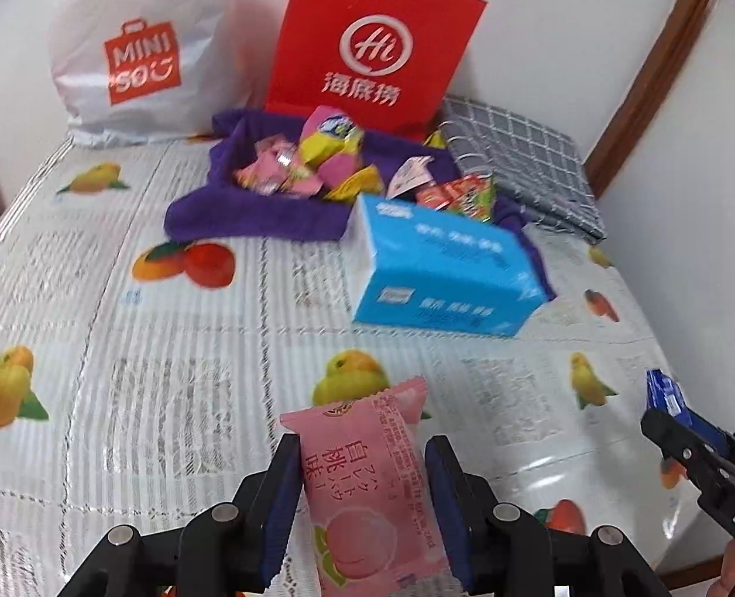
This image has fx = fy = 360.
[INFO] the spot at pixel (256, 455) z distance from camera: 17.4 centimetres.
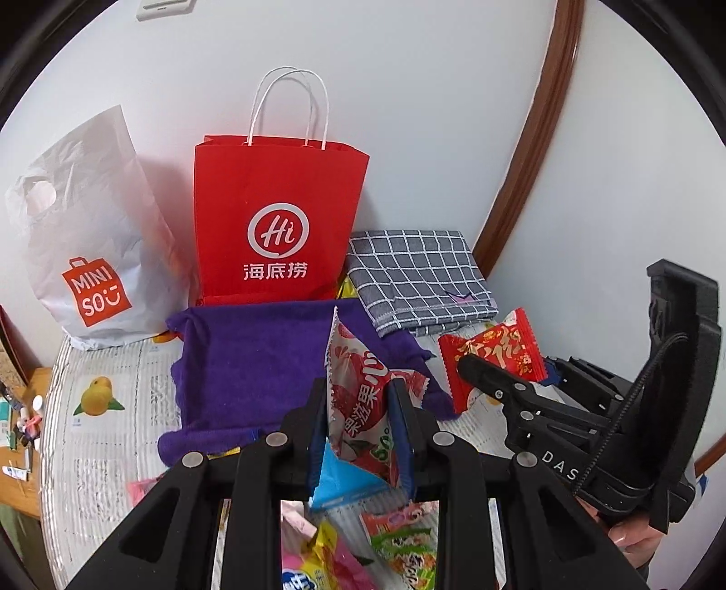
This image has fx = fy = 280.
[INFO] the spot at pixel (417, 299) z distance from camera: 49.2 centimetres.
